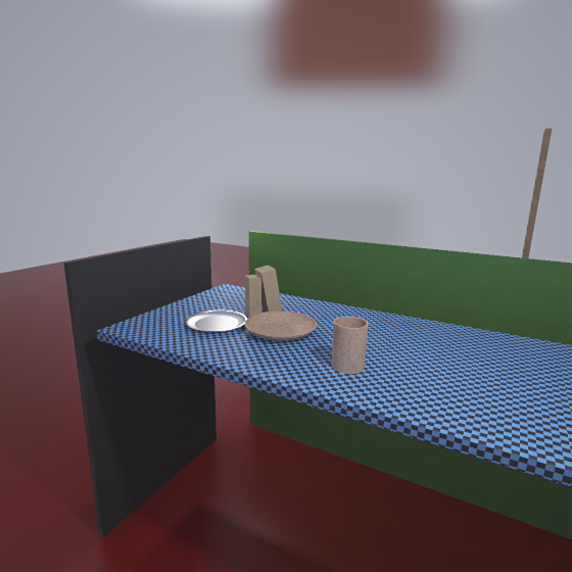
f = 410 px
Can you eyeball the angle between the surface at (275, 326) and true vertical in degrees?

89

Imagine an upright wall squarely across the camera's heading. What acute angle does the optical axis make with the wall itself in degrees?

74

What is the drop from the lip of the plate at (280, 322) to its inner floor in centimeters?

2.3

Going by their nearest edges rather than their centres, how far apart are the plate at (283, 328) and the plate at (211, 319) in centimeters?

1.2

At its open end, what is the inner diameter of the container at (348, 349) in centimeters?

7.0

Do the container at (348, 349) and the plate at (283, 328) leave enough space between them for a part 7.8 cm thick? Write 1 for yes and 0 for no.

1

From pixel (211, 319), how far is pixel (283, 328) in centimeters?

22.3

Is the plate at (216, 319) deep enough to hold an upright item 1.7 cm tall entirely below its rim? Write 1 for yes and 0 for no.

0

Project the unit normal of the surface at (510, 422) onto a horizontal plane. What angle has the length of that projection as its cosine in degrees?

90

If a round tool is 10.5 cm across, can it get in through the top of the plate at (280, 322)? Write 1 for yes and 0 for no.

1

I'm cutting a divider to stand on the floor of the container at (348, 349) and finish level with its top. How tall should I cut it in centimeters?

10.6

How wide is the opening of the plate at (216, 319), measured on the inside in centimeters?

16.8

